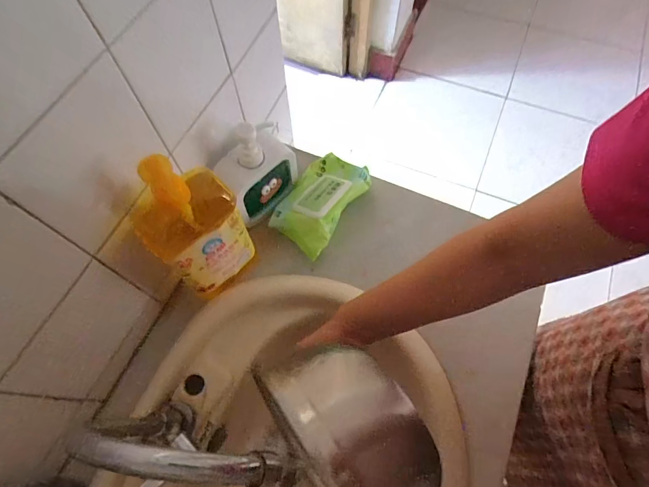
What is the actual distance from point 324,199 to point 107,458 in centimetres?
43.3

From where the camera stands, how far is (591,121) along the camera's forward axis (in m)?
1.60

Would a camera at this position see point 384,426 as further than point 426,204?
No

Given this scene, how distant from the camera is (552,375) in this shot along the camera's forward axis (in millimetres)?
486

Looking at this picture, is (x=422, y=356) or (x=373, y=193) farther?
(x=373, y=193)

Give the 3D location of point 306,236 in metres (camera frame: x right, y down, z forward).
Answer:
(-0.027, -0.011, 0.584)

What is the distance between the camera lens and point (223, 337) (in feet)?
1.77

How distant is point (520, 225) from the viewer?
14.54 inches

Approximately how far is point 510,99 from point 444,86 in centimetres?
26.4

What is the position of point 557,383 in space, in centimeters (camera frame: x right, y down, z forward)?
(28.5, 17.2, 47.0)

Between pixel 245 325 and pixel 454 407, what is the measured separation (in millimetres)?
307

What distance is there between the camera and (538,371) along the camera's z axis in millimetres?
530

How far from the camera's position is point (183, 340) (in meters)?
0.54

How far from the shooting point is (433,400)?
20.50 inches

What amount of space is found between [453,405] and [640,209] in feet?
1.19

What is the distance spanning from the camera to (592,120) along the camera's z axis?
1604mm

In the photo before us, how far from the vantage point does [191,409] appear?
1.647 ft

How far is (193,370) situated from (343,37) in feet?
4.56

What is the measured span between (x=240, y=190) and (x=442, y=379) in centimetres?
39.2

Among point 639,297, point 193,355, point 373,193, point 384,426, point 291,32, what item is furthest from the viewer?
point 291,32

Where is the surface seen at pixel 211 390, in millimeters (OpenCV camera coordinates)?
(-154, 200, 521)

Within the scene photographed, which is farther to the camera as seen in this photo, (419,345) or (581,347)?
(419,345)

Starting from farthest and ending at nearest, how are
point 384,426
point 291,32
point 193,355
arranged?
point 291,32
point 193,355
point 384,426
